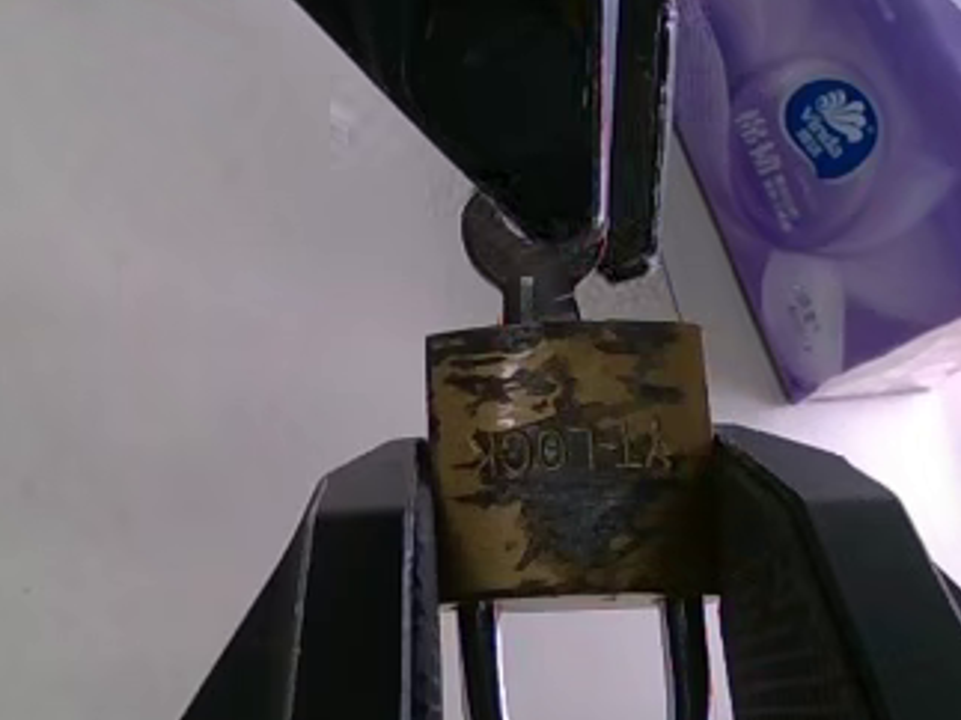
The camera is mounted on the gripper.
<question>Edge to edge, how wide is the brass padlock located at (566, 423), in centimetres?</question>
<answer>2.3 cm.</answer>
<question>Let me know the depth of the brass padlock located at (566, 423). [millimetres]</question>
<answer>97 mm.</answer>
